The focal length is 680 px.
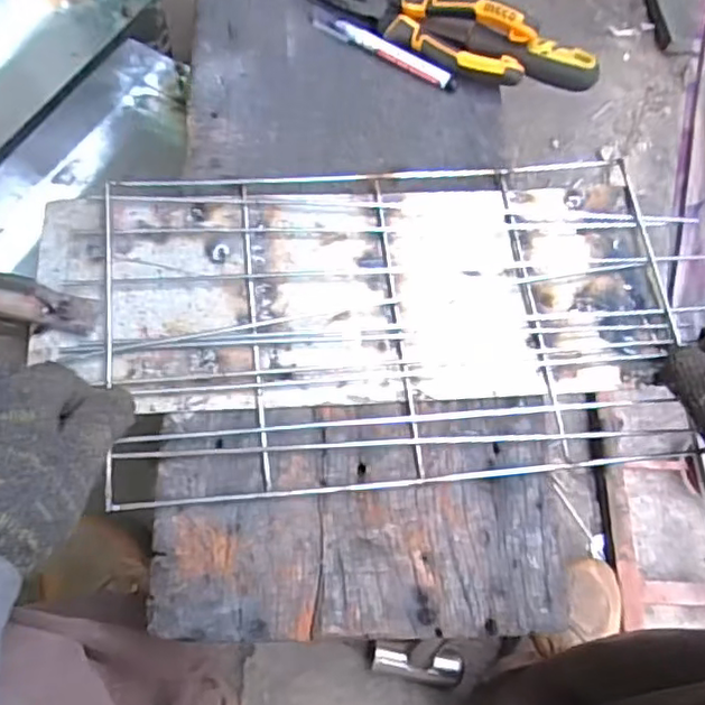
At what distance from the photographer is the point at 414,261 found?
1.567 feet

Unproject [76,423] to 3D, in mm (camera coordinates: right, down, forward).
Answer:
(-150, 38, 369)

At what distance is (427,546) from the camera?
0.409 metres

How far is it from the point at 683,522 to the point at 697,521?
0.055 ft

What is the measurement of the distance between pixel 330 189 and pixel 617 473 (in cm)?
54.0

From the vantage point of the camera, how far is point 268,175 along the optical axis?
499mm

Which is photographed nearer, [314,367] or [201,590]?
[201,590]

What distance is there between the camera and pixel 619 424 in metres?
0.839

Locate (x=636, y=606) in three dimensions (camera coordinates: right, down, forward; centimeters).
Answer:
(32.2, 28.9, 77.0)

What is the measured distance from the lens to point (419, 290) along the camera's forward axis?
18.50 inches

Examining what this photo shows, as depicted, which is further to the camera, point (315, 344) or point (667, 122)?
point (667, 122)

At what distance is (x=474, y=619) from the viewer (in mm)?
396

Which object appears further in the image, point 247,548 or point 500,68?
point 500,68

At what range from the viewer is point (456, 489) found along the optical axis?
424 mm

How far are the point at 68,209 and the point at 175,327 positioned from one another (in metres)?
0.120

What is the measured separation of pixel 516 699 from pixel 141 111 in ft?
2.703

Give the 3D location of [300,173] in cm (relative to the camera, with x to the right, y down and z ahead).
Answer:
(-3.8, -13.4, 50.5)

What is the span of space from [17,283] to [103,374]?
3.20 inches

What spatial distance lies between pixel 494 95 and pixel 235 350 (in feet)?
0.973

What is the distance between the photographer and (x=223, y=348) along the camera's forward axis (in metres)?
0.444

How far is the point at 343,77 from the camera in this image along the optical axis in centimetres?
54.2

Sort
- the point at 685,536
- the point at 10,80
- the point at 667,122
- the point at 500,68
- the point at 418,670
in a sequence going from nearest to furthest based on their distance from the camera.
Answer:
the point at 500,68 < the point at 418,670 < the point at 685,536 < the point at 10,80 < the point at 667,122

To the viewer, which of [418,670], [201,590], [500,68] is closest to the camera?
[201,590]
